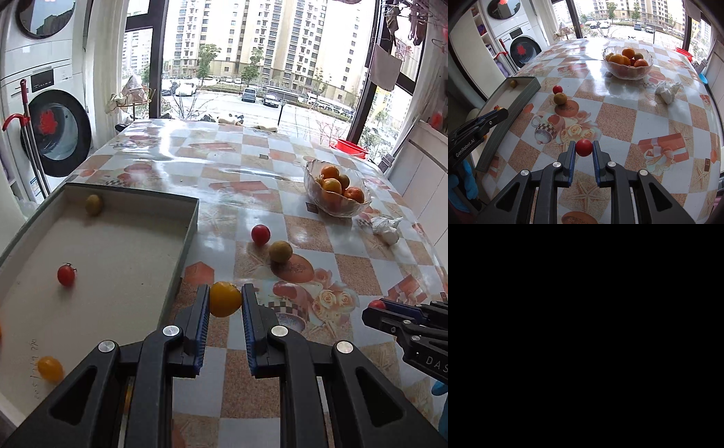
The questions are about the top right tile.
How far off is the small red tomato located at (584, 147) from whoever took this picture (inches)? 4.2 in.
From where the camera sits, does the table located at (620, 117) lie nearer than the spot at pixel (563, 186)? No.
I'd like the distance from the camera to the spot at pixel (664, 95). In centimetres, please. 15.7 cm.
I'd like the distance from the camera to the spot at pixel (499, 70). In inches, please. 26.2 in.
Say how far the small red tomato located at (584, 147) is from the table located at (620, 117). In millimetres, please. 96 mm.
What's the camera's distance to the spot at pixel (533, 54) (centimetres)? 92.1 cm.
